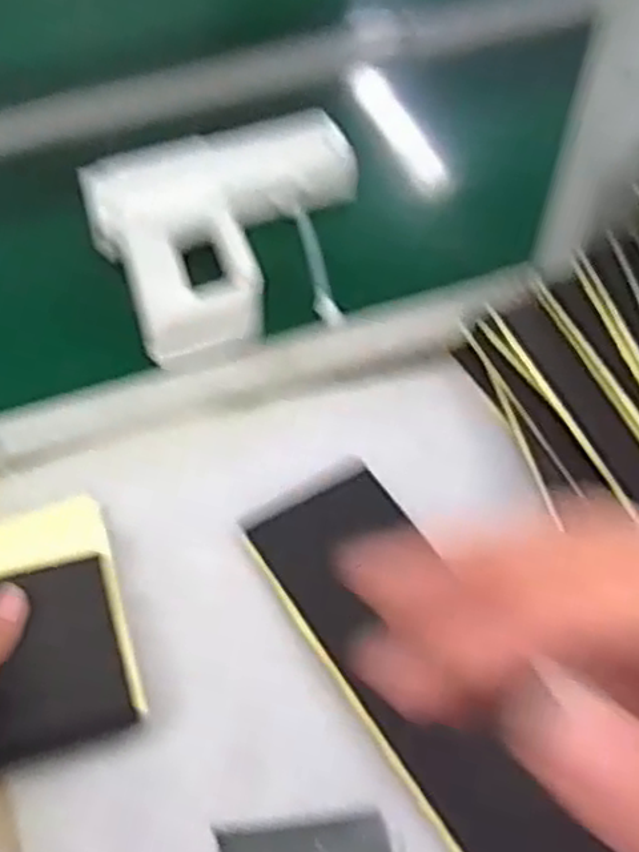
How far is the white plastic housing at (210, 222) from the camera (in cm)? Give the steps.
Edges: (90, 236), (357, 176)
Physical size: about 21.3 cm
Size in pixels = sqrt((357 - 90)^2 + (236 - 176)^2) = 274 px
Focal length: about 930 px
Distance = focal length * physical size / size in pixels = 930 * 21.3 / 274 = 72.3 cm
